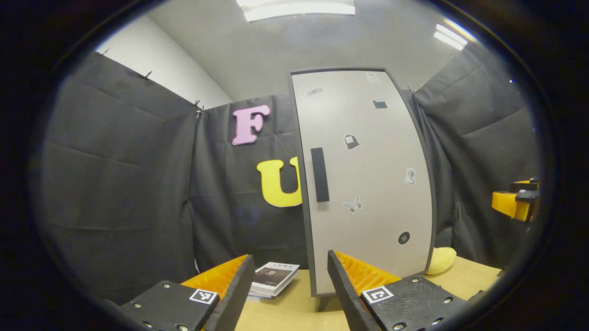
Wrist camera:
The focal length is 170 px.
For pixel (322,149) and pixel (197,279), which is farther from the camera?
pixel (322,149)
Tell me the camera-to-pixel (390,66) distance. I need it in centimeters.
188.2
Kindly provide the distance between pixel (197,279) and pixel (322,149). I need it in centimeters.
39.4
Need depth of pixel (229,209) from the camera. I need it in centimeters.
100.1
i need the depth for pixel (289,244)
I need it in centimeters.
91.7
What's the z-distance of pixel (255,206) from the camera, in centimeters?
99.4
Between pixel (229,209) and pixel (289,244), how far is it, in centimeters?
46.5
